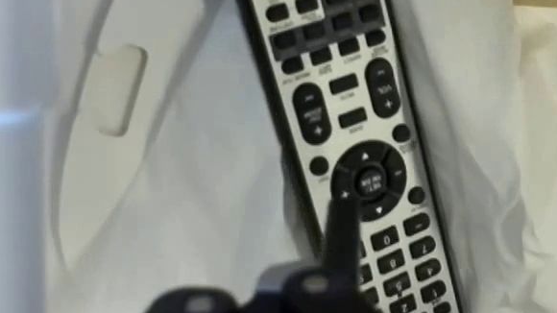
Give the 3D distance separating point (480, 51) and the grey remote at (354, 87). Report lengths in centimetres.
The distance is about 4.5 cm.

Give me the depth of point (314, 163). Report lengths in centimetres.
Around 24.2 cm.

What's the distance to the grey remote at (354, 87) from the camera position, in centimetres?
Looks like 23.9 cm.

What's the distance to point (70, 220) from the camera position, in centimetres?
It's roughly 24.8 cm from the lens.

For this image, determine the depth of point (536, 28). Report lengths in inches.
Its depth is about 10.5 in.

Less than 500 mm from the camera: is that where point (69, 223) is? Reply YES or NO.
YES

